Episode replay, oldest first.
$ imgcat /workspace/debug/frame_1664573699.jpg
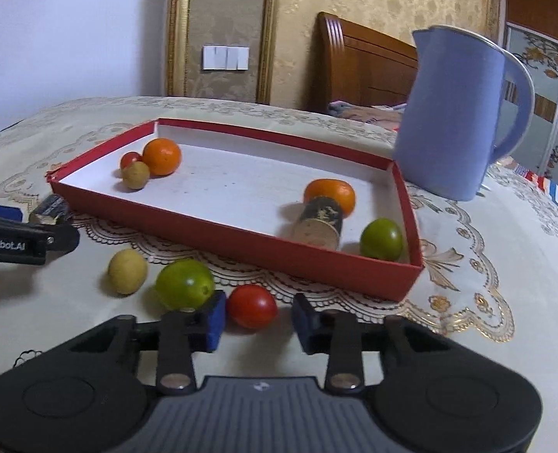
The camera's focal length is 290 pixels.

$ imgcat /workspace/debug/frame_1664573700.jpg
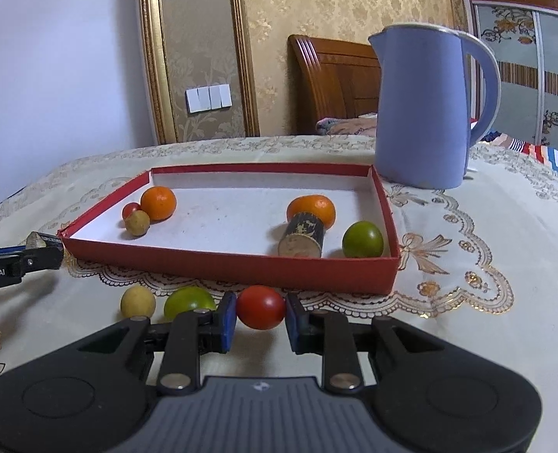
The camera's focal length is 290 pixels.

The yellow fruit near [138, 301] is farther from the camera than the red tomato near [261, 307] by 49 mm.
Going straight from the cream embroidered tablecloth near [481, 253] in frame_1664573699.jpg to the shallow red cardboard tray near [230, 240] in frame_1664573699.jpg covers 250 mm.
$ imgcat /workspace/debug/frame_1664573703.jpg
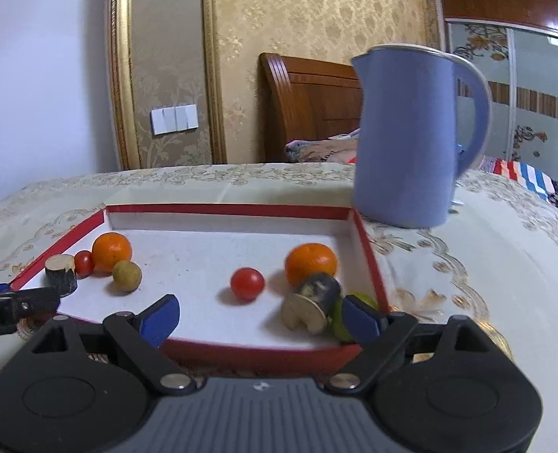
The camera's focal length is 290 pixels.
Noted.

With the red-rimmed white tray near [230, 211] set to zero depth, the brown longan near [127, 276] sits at -100 mm.
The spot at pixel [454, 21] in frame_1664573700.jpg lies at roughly 1774 mm from the camera.
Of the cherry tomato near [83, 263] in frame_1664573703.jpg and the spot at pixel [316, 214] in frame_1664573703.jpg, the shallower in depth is the cherry tomato near [83, 263] in frame_1664573703.jpg.
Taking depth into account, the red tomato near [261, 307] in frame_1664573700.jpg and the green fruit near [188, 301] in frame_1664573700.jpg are 58 mm apart.
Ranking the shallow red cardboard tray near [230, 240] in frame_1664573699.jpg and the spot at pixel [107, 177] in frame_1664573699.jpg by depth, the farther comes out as the spot at pixel [107, 177] in frame_1664573699.jpg.
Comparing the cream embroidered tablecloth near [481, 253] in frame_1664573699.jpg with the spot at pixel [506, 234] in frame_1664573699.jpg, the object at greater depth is the spot at pixel [506, 234] in frame_1664573699.jpg.
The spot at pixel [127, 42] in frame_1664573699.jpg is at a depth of 753 mm.
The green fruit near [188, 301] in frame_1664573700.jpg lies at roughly 165 mm from the camera.
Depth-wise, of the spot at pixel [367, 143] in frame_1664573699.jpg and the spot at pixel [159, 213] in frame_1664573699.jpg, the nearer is the spot at pixel [159, 213] in frame_1664573699.jpg.
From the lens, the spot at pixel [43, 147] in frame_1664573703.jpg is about 715 mm away.
